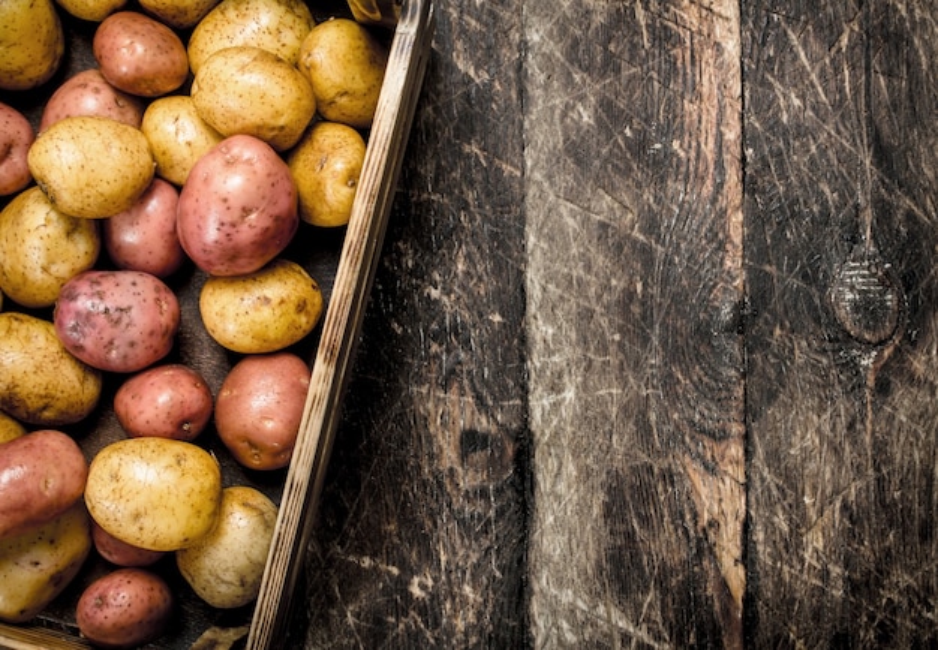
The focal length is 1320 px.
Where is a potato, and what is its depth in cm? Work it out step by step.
Pixel: (237, 207)
Edges: (216, 274), (258, 140)
Span in pixels = sqrt((258 - 216)**2 + (274 - 140)**2) = 140 px
Actual span ~ 8.5 cm
Distance from the camera = focal length * actual span / span in pixels = 1320 * 8.5 / 140 = 80.1 cm
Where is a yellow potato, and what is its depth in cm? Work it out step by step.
Pixel: (155, 491)
Edges: (86, 484), (221, 499)
Span in pixels = sqrt((221 - 86)**2 + (499 - 484)**2) = 136 px
Actual span ~ 8.2 cm
Distance from the camera = focal length * actual span / span in pixels = 1320 * 8.2 / 136 = 79.6 cm
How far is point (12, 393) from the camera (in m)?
0.830
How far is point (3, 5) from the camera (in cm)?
82.4
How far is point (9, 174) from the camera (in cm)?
85.2
